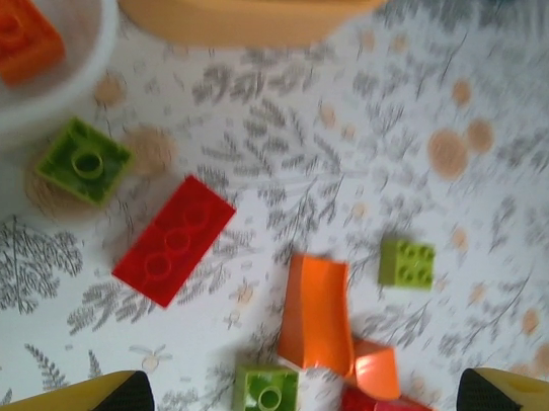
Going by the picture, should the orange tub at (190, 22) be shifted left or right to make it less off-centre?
Right.
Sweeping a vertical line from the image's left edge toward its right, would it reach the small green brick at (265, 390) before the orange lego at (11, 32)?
No.
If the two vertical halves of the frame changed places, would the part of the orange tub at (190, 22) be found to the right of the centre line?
Yes.
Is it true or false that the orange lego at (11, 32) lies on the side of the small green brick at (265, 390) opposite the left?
False.
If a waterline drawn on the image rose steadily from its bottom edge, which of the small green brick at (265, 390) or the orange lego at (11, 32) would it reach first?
The small green brick.
